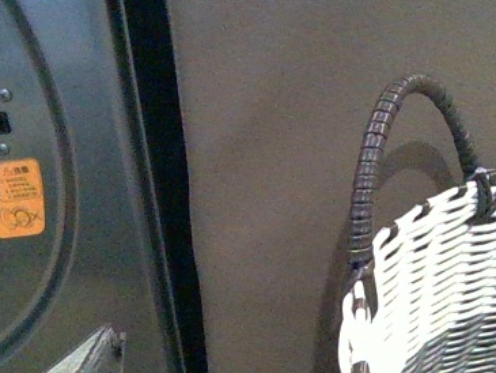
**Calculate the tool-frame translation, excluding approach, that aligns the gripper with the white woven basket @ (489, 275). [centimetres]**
Right 11.5 centimetres / down 12.7 centimetres.

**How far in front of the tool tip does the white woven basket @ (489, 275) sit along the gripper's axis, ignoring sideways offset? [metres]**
Approx. 0.188 metres.

